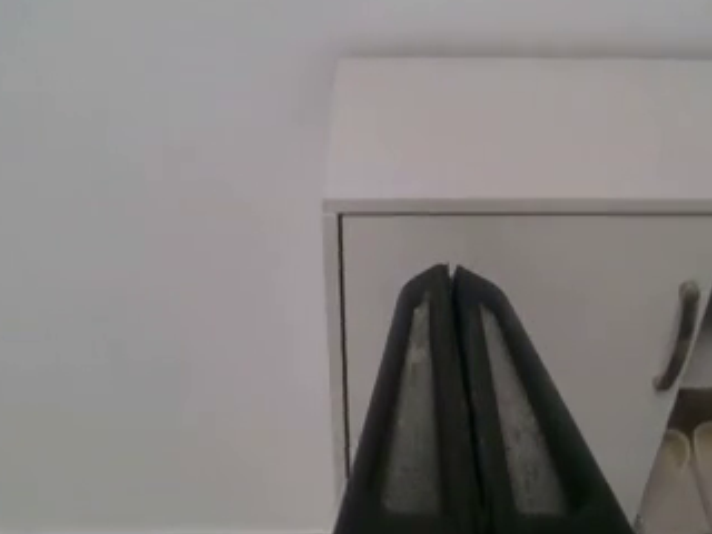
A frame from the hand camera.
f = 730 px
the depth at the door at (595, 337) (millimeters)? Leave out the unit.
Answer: 444
